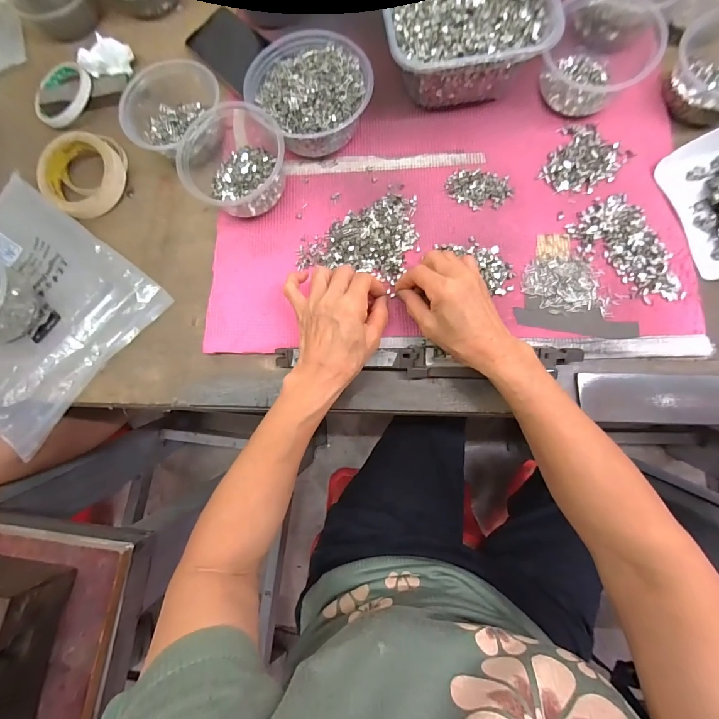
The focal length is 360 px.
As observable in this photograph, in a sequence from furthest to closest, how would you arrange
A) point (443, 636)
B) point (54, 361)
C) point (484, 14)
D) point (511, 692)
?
point (54, 361)
point (484, 14)
point (443, 636)
point (511, 692)

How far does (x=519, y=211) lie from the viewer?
400mm

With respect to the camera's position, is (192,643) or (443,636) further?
(443,636)

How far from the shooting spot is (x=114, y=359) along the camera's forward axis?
40.3 centimetres

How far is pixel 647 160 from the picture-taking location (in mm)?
397

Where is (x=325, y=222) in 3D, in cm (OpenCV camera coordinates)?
(-3.9, -16.0, 41.5)

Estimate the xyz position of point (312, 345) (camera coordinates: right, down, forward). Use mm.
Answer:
(-44, -13, 332)

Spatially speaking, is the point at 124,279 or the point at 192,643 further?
the point at 124,279

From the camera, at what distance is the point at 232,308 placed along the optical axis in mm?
398

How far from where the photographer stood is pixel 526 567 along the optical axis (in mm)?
488

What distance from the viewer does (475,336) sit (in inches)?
12.32

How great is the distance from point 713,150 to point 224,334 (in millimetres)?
568

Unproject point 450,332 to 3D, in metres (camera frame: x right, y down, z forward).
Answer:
(0.082, -0.025, 0.321)

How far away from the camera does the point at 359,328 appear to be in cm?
32.5

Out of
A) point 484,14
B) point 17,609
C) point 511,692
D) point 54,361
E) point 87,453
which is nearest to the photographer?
point 511,692

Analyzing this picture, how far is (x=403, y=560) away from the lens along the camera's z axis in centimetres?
43.2

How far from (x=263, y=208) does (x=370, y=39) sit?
9.53 inches

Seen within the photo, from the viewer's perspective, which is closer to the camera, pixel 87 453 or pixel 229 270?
pixel 229 270

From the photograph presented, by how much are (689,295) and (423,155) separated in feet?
1.060

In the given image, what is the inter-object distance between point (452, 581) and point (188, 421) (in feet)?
2.885

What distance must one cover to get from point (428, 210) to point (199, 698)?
17.95 inches

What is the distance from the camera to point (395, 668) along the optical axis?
0.236 m

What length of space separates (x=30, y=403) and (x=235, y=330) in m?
0.241
